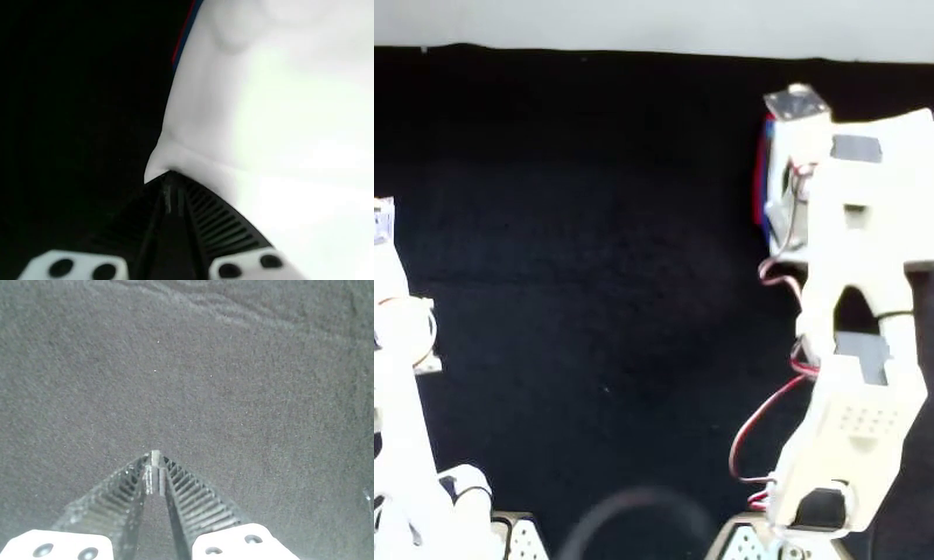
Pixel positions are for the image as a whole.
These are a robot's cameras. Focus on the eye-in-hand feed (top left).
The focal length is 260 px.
Range to pixel (235, 237)? In cm, please. No need to be exact.
9 centimeters.
Is the distance from the camera to pixel (10, 199) greater than the distance to pixel (121, 12)? (Y/N)
Y.
Estimate the camera's range to pixel (110, 131). In cm, please. No need to be exact.
18 centimeters.
What's the camera depth reading for pixel (52, 150)? In cm, please. No need to be exact.
18 centimeters.
